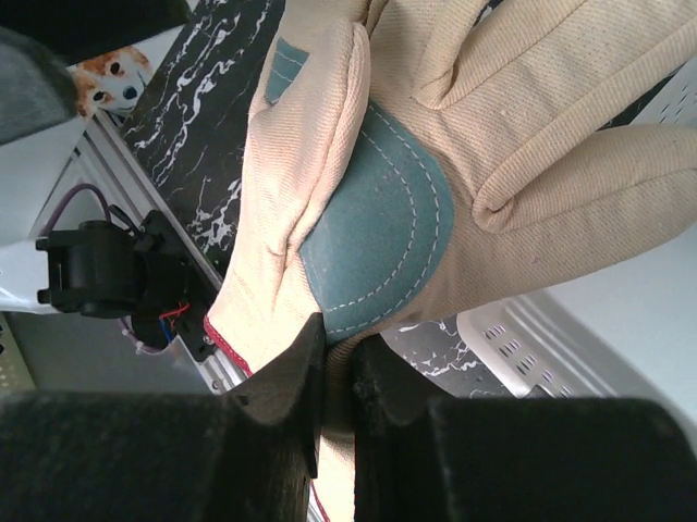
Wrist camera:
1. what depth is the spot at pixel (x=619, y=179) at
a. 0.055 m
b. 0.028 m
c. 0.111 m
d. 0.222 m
c
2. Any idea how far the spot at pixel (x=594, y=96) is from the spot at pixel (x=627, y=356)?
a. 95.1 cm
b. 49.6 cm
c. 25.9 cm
c
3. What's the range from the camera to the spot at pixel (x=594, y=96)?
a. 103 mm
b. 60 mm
a
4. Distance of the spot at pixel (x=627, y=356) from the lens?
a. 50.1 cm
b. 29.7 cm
b
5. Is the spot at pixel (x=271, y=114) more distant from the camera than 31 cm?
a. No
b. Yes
a
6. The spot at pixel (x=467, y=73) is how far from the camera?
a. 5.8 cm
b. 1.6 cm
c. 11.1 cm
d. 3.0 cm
c
